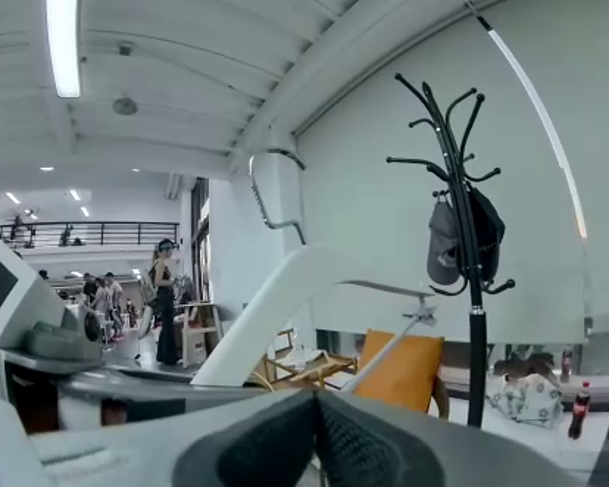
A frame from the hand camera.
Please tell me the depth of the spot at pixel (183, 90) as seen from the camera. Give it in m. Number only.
1.86

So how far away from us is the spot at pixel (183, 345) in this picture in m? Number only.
2.32

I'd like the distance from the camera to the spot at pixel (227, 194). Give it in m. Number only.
3.16

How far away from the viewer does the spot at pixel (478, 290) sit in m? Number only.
0.51

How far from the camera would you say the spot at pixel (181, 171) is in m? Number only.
2.72

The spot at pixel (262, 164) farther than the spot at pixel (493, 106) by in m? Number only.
1.45

